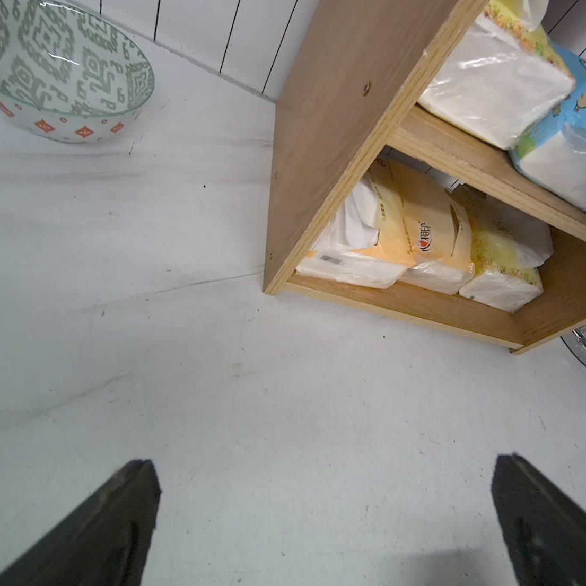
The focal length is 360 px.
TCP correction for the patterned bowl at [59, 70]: 20.7 centimeters left, 9.3 centimeters up
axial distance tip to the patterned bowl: 26.4 centimeters
